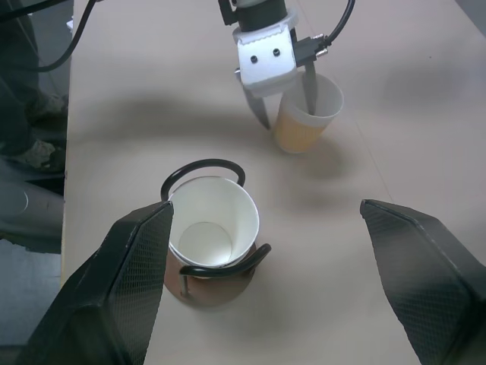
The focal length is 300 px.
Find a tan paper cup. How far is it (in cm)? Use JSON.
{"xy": [298, 129], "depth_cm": 35.1}
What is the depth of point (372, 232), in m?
0.10
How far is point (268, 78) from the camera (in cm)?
23.6
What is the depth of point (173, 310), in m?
0.28
